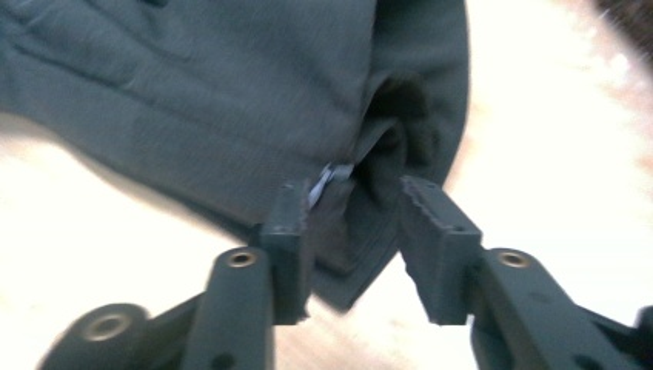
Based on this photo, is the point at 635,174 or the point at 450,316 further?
the point at 635,174

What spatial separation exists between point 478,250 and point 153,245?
0.181 metres

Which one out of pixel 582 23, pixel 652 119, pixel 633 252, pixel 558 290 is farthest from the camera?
pixel 582 23

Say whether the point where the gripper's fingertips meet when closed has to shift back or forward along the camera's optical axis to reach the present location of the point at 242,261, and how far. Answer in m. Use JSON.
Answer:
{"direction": "back", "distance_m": 0.041}

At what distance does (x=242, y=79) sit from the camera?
173 millimetres

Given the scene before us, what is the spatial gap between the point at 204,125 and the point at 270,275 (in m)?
0.130

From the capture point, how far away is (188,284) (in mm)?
178

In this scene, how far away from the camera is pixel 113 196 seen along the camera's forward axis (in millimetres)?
217

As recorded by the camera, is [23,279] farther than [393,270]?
Yes

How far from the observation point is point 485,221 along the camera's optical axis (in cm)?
16.4

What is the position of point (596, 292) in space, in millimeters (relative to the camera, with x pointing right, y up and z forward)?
(115, -46, 141)

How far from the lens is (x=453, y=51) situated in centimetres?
18.8

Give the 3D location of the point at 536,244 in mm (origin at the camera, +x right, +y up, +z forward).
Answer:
(98, -28, 154)

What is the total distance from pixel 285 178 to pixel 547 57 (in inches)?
6.98

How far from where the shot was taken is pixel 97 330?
0.180 feet

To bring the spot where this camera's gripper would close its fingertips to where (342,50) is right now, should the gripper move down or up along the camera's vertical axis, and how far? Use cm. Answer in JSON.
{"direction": "up", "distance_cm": 6.7}

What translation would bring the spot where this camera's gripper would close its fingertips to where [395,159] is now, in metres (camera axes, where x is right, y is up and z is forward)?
(0.027, 0.019, 0.059)

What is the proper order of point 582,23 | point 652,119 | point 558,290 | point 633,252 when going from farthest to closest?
point 582,23, point 652,119, point 633,252, point 558,290

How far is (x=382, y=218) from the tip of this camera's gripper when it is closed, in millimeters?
62

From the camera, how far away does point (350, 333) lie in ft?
0.498

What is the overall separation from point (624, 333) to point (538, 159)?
0.446ft

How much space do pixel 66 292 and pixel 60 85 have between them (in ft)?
0.425

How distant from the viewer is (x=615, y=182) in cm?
16.1

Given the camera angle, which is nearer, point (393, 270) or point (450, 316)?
point (450, 316)

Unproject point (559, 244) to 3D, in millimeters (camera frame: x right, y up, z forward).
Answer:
(107, -27, 152)

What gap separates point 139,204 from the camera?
21.0 centimetres
